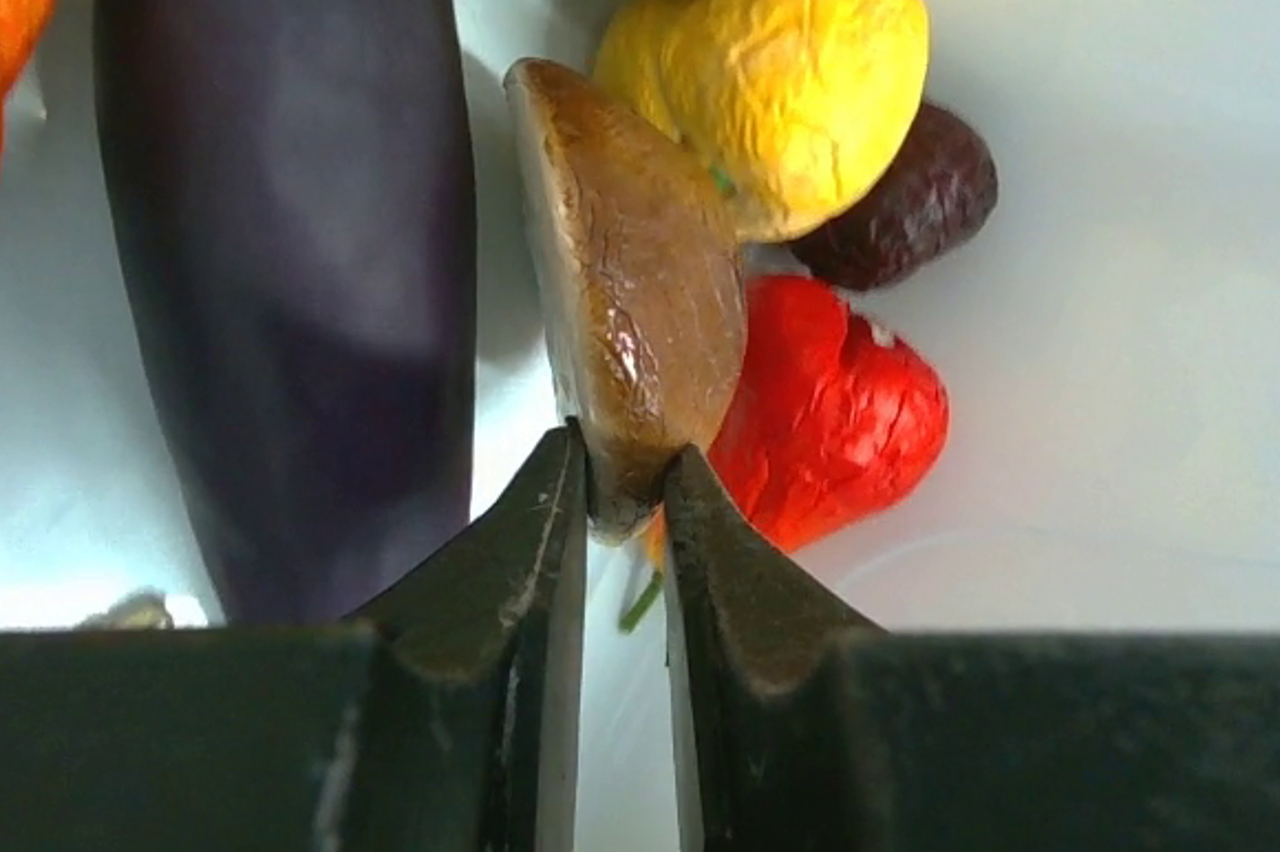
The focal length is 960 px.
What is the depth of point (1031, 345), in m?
0.215
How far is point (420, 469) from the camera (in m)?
0.142
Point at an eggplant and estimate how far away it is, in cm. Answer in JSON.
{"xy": [281, 96], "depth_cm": 11.5}
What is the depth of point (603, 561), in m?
0.224
